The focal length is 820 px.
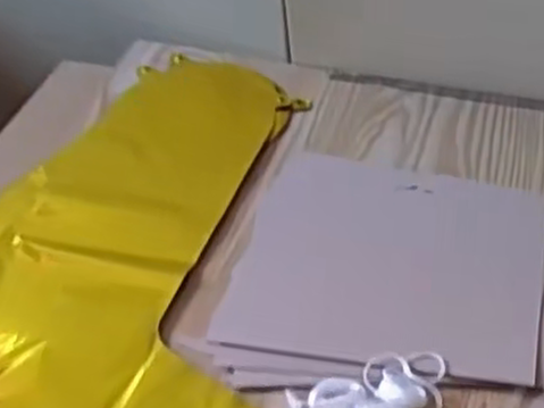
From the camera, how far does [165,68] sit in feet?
2.390

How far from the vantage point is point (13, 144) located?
25.99 inches

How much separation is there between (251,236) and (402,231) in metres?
0.101

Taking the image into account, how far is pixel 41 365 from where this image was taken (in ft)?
1.684

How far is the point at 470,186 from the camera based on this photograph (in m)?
0.588

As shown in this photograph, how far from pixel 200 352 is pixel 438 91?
0.320m

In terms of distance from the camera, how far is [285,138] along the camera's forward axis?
659mm

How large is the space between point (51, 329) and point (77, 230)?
0.089m

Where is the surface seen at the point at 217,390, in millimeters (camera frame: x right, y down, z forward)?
(-27, 105, 483)

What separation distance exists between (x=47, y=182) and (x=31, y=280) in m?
0.093

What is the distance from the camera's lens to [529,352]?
47.0cm

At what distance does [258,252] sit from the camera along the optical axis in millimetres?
561

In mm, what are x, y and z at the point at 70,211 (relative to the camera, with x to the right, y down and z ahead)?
(-130, 6, 617)

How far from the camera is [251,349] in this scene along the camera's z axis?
504 millimetres

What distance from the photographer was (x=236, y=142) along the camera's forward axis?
0.660 m

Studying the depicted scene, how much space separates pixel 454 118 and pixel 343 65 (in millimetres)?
116

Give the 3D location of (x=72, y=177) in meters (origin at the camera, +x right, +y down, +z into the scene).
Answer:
(-0.134, -0.018, 0.641)

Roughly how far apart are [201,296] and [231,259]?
0.034 m
